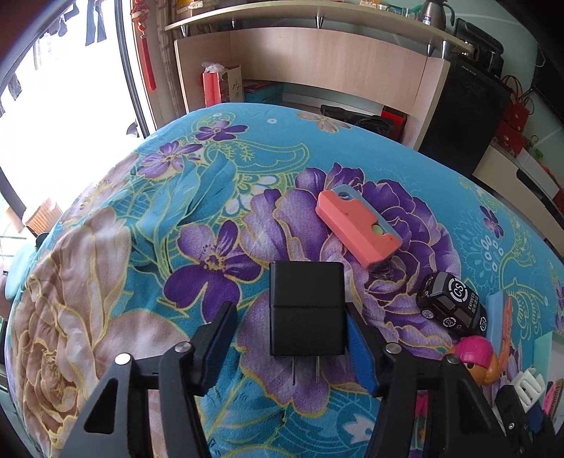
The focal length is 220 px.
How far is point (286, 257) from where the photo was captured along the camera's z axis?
0.480 feet

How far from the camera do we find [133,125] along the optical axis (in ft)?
3.80

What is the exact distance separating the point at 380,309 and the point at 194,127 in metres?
0.31

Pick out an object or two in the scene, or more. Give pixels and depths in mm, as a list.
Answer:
- black charger plug (306, 314): 103 mm
- coral-and-blue knife (358, 229): 142 mm

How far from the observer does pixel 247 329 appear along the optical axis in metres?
0.12

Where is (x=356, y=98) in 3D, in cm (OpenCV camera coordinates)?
(45.0, -96.5, 109.5)

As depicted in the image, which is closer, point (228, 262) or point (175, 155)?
point (228, 262)

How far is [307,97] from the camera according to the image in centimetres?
124.3

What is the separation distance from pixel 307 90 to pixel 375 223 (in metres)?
1.51

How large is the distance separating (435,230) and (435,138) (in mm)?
1034

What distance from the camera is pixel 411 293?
0.14 m

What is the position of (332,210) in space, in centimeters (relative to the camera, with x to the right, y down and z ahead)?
(3.4, -2.7, 15.3)

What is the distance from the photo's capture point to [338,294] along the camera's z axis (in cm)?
10.6

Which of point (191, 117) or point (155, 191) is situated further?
point (191, 117)

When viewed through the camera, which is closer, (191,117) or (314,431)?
(314,431)

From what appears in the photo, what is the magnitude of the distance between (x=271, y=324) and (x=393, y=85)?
4.246 ft

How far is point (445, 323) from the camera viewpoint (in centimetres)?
11.7

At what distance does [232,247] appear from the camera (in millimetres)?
145
